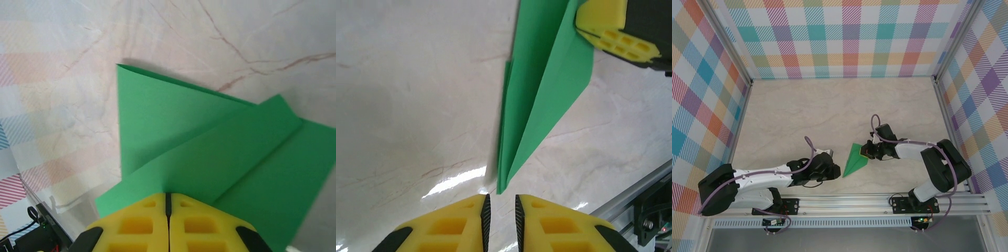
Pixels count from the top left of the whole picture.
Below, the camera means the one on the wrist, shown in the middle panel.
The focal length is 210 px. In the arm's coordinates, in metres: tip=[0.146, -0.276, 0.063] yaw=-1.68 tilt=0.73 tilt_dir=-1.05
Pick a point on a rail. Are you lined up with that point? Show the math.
Rail: pixel (635, 193)
Where the gripper would land, going straight down: (459, 179)
Offset right in the picture ≈ 0.253 m
Offset up in the picture ≈ -0.067 m
Picture right, in the arm's axes = (cos(yaw), sin(yaw)) = (cos(-1.68), sin(-1.68)) = (-0.109, -0.994)
Picture up, in the arm's axes = (-sin(yaw), cos(yaw)) = (0.994, -0.109)
Move = offset right * picture right + offset up * picture up = 0.253 * (-0.109, -0.994) + (-0.067) * (0.994, -0.109) = (-0.094, -0.244) m
New position = tip + move = (0.146, -0.276) + (-0.094, -0.244) = (0.052, -0.520) m
Length of the move = sqrt((-0.094)^2 + (-0.244)^2) = 0.261 m
Lined up (within 0.02 m)? 0.261 >= 0.02, so no
